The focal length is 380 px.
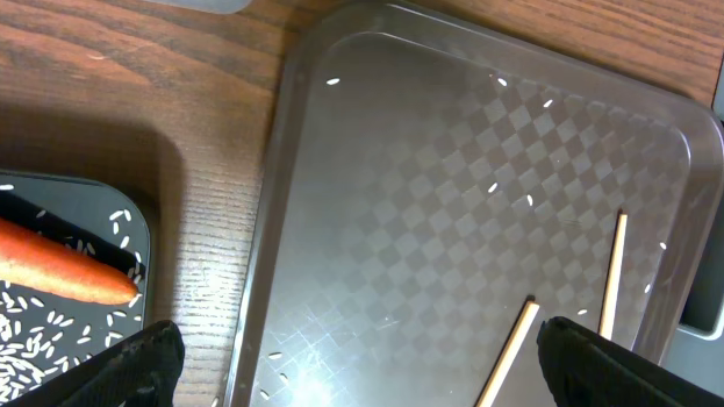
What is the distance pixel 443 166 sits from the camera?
0.222 metres

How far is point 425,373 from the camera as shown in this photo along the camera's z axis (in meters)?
0.244

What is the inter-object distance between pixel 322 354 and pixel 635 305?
228 millimetres

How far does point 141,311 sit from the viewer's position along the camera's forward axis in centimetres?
19.8

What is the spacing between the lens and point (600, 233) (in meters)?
0.255

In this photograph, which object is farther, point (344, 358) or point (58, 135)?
point (344, 358)

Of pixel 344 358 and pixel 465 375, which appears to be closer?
pixel 344 358

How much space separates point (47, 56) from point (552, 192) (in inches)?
11.15

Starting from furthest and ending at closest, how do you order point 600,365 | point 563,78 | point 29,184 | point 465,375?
point 465,375
point 563,78
point 29,184
point 600,365

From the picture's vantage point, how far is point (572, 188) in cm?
24.4

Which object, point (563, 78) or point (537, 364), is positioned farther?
point (537, 364)

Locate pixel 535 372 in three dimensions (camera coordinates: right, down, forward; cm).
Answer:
(12.2, 11.9, 26.3)

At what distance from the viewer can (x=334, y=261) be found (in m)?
0.218

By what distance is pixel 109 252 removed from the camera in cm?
19.0

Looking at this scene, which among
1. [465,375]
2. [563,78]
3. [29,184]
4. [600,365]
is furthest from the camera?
[465,375]

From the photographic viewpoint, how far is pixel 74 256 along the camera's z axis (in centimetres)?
17.6

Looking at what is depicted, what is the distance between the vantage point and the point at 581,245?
0.830 feet

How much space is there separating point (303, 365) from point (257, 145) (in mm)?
131

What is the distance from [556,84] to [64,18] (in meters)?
0.261

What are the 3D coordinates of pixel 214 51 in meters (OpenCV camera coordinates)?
(-0.074, -0.076, 0.188)

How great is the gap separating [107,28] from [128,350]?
0.552ft

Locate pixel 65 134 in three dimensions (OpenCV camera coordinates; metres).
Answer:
(-0.143, -0.033, 0.181)

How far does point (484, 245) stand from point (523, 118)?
0.082m
